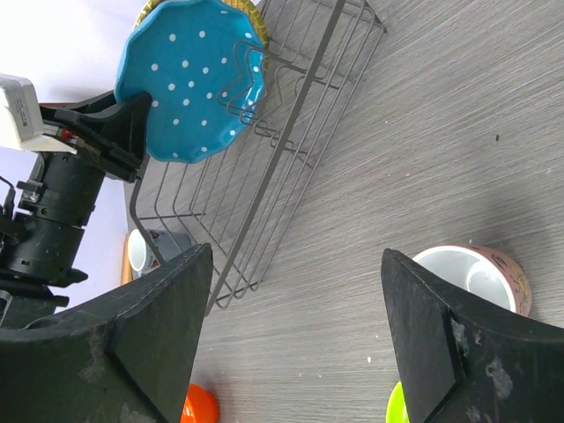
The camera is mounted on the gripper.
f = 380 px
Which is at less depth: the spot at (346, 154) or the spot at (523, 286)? The spot at (523, 286) is closest.
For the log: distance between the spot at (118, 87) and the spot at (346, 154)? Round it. The distance is about 0.25 meters.
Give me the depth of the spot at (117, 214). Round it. Somewhere near 0.97 meters.
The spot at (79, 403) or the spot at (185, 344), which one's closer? Pretty sure it's the spot at (79, 403).
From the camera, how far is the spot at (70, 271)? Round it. The depth is 0.37 meters.
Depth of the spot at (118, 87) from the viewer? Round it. 0.40 meters or so.
